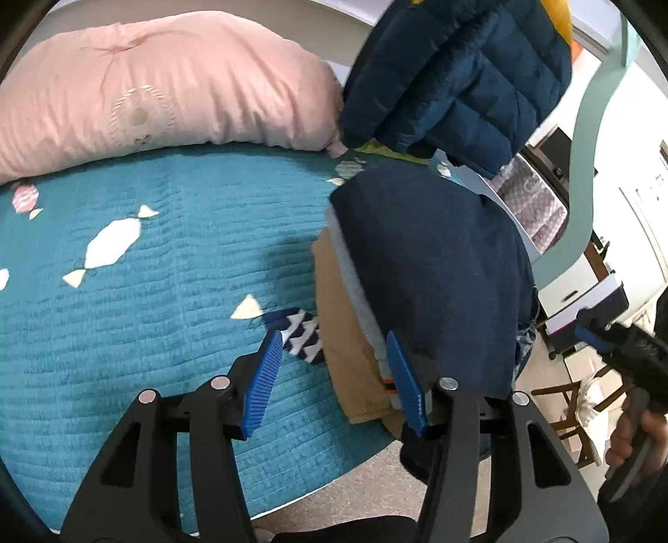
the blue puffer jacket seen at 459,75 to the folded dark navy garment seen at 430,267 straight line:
0.390 m
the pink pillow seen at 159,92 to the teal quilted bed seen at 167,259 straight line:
0.270 m
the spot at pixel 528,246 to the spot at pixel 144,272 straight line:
1.068 m
